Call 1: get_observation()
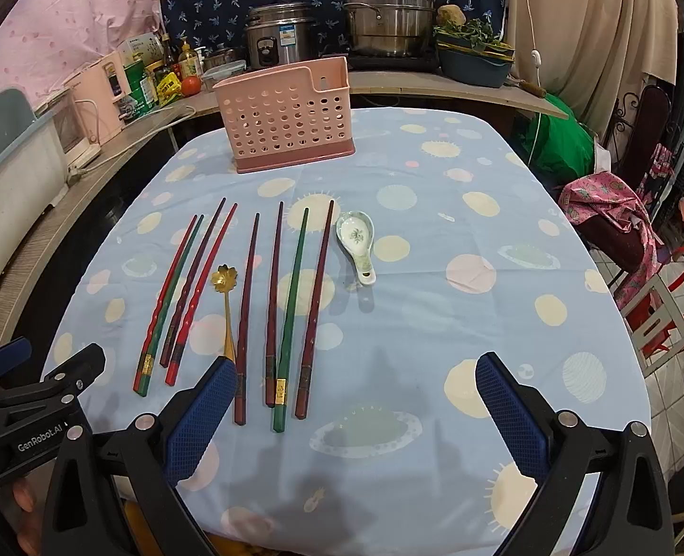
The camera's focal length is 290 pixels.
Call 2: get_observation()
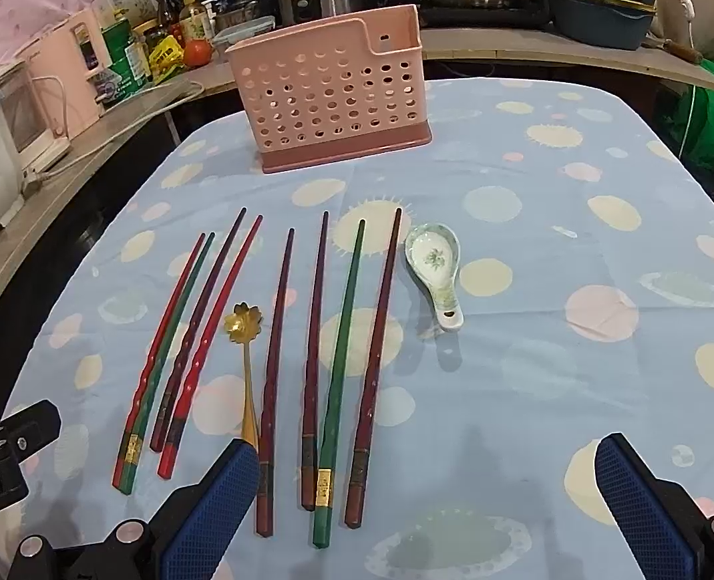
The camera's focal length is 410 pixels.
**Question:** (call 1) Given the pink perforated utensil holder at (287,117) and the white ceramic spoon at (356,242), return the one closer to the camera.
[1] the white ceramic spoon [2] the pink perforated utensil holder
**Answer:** [1] the white ceramic spoon

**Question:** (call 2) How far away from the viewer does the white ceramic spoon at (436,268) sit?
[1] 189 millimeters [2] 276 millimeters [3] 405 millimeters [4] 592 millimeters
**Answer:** [2] 276 millimeters

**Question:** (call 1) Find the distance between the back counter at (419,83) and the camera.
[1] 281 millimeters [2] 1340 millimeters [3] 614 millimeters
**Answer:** [3] 614 millimeters

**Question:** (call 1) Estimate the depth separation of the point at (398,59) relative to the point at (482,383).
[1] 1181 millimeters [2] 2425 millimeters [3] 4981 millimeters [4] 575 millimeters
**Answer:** [4] 575 millimeters

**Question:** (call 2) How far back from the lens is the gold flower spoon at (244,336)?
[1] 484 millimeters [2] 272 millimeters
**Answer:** [2] 272 millimeters

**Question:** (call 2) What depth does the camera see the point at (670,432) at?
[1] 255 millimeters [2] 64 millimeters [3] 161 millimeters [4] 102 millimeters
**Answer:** [3] 161 millimeters

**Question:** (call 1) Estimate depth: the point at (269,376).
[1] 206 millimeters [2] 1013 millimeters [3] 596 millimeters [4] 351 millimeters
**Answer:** [1] 206 millimeters

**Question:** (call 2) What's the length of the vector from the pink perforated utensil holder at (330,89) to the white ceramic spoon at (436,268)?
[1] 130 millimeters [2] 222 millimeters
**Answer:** [2] 222 millimeters

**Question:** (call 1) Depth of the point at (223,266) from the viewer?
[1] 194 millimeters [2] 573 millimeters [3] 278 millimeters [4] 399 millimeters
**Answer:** [3] 278 millimeters

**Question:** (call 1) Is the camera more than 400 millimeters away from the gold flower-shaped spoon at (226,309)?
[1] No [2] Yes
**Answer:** [1] No

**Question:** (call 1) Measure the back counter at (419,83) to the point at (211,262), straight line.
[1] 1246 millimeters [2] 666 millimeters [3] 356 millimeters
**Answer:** [2] 666 millimeters

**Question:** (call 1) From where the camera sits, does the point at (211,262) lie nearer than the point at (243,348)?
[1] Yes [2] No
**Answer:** [2] No

